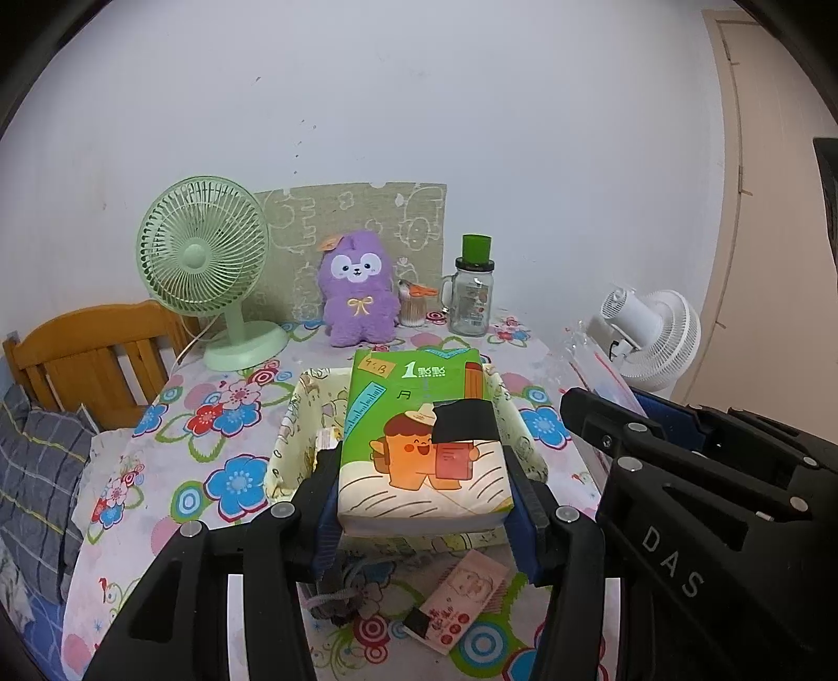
> Which way does the purple plush rabbit need to move relative to the camera to reach the green fan, farther or closer?
closer
> Hey, quick question: would the purple plush rabbit be narrow enough for the gripper if the fingers open to 10 inches? Yes or no?
yes
> Given that the purple plush rabbit won't move, must the green fan go left or right to reach it?
right
